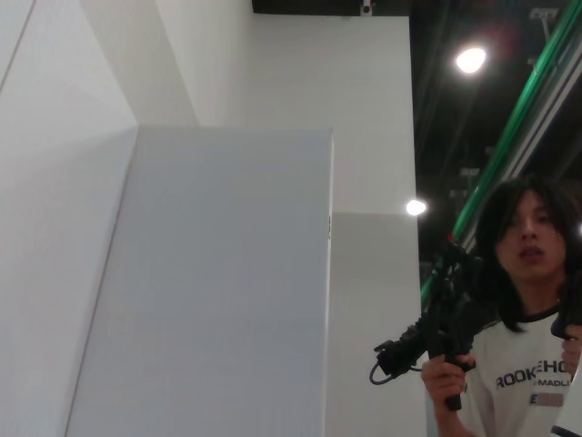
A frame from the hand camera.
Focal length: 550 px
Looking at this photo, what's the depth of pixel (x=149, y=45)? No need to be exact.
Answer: About 1.3 m
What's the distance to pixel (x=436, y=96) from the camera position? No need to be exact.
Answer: About 4.0 m
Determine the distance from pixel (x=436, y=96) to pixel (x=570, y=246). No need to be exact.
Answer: About 3.0 m
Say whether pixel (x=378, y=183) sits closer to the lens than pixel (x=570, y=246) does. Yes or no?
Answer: No
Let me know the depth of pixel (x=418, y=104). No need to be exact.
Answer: About 4.1 m
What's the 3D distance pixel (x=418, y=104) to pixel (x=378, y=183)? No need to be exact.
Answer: About 2.2 m
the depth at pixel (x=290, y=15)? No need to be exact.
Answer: About 2.5 m
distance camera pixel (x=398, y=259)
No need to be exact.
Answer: About 2.0 m
